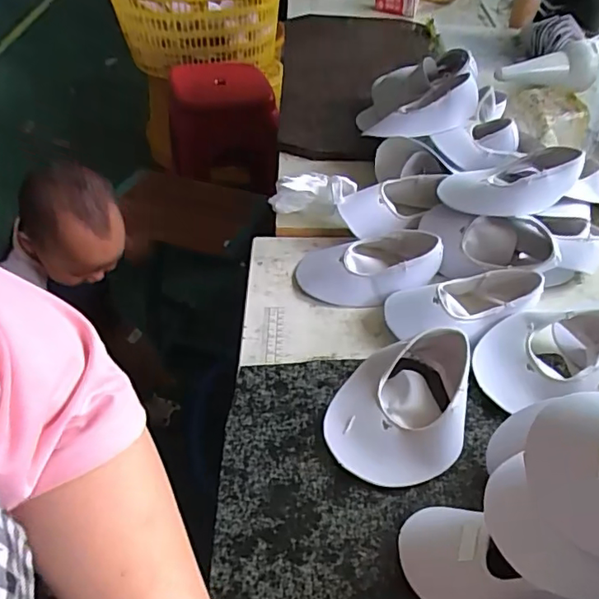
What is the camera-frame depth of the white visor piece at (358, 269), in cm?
73.2
